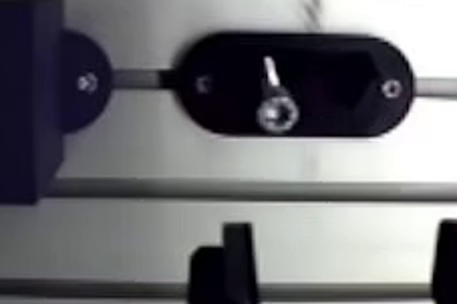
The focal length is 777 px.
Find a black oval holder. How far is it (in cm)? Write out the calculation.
Pixel: (369, 83)
Edges: (166, 85), (415, 85)
Apparent span = 415 - 166 = 249 px
Actual span ≈ 11.0 cm
Distance from the camera = focal length × actual span / apparent span = 777 × 11.0 / 249 = 34.3 cm
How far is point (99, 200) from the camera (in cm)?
35.3
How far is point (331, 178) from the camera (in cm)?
35.2
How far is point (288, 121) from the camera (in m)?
0.293
